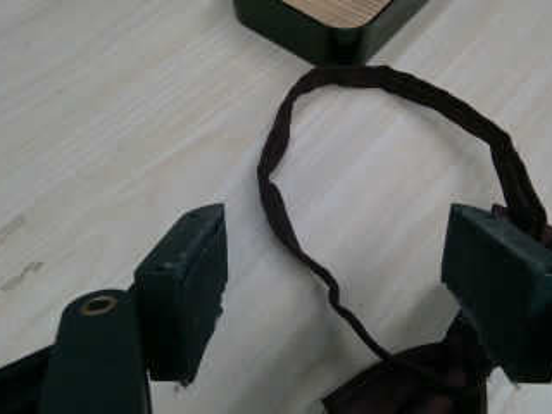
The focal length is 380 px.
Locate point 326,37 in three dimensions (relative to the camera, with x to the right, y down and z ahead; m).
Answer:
(0.027, -0.089, 0.194)

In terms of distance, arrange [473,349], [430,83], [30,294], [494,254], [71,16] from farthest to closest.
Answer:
[71,16], [430,83], [30,294], [473,349], [494,254]

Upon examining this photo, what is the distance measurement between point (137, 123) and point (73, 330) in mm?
163

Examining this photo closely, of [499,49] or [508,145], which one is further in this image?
[499,49]

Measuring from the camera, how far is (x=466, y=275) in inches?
3.50

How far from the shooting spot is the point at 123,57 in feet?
0.751

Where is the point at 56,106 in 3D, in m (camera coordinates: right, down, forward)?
(-0.121, -0.056, 0.215)

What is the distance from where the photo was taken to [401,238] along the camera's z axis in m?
0.165

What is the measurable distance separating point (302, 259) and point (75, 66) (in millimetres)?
180

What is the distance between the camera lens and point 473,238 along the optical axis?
0.086 metres

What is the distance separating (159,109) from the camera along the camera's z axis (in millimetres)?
209

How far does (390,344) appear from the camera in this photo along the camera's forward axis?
14.6 cm

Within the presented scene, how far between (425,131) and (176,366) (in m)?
0.168

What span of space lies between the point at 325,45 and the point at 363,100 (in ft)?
0.117

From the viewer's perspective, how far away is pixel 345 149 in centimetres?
18.9

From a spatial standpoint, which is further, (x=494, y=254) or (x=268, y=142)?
(x=268, y=142)

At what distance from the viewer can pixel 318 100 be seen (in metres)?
0.204

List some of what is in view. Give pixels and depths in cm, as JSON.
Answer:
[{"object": "strap", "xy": [299, 250], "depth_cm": 16.1}, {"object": "bow", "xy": [428, 380], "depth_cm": 12.0}]
